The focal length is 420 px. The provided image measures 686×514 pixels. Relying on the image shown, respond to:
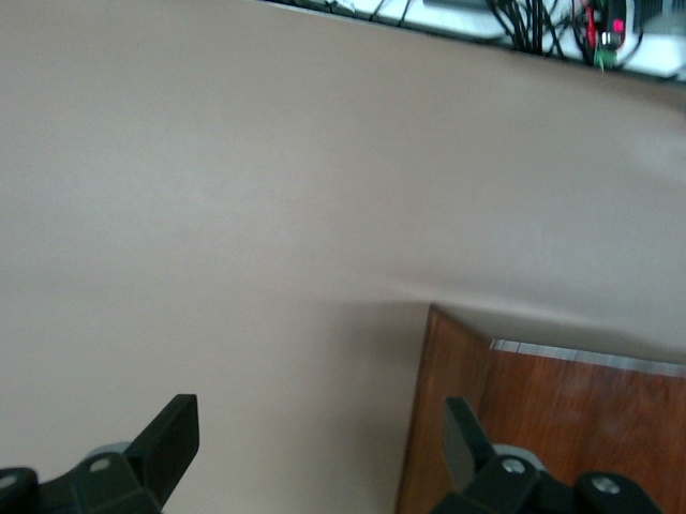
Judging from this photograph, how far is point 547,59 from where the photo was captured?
56.2 centimetres

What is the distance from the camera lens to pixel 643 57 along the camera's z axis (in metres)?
0.574

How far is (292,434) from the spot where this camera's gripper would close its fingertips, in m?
0.450

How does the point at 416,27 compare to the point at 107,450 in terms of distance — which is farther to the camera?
the point at 416,27

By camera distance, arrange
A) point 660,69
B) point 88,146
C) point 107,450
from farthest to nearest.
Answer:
1. point 660,69
2. point 88,146
3. point 107,450

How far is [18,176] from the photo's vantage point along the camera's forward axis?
0.536 meters

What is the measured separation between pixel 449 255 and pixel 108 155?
472 millimetres

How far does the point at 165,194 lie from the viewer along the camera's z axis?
0.547 meters

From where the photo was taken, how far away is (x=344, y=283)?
564 mm

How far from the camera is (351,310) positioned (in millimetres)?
567

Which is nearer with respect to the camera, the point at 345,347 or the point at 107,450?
the point at 107,450

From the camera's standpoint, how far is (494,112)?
56.1 centimetres

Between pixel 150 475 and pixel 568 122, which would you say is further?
pixel 568 122

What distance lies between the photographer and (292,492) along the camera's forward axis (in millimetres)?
577

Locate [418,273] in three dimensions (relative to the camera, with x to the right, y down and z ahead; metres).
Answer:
(0.098, 0.016, 0.568)

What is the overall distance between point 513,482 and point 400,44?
0.568 metres

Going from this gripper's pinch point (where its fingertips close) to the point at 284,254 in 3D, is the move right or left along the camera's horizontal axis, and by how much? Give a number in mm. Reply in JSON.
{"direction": "left", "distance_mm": 73}

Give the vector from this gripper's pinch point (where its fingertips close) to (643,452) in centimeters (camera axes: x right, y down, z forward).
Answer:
(27.8, 11.0, 20.7)

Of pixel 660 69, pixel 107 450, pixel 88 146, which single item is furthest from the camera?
pixel 660 69

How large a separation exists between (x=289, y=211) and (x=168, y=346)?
0.245m

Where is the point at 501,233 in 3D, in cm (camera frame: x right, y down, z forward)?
(21.3, -3.8, 57.0)

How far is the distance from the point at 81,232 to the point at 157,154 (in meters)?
0.143

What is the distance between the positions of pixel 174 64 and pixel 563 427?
0.607 m

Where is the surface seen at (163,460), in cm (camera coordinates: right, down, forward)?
(-5.4, 5.9, 12.2)

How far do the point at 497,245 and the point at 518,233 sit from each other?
3.3cm

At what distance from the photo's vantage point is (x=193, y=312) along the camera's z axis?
0.557 metres

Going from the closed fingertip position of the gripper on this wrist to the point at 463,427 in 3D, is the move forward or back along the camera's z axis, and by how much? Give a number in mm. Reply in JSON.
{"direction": "back", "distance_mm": 37}
